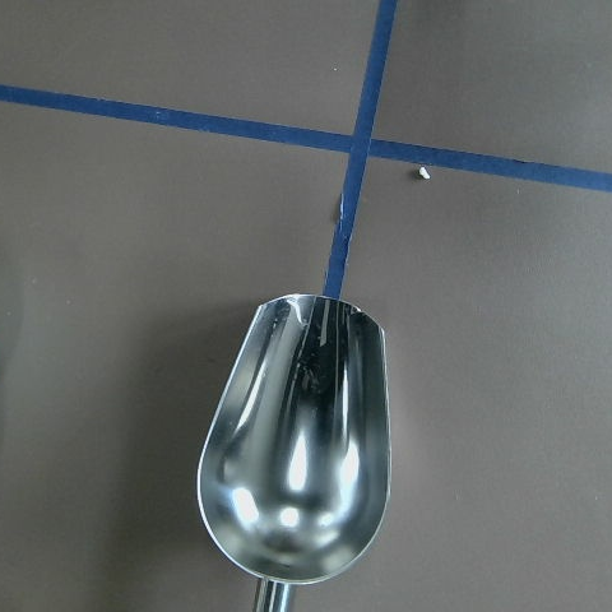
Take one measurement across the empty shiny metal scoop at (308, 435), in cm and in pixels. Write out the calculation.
Actual size ≈ 14.7 cm
Edge pixels: (261, 578), (352, 306)
Size in the image = √((352 - 261)² + (578 - 306)²) = 287 px
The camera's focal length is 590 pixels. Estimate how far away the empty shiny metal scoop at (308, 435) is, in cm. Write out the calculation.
Depth = focal length · actual size / size in the image = 590 · 14.7 / 287 = 30.2 cm
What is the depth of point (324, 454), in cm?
31.1
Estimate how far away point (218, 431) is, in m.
0.32
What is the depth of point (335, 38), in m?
0.34
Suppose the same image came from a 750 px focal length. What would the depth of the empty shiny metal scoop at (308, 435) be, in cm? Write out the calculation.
Depth = focal length · actual size / size in the image = 750 · 14.7 / 287 = 38.4 cm
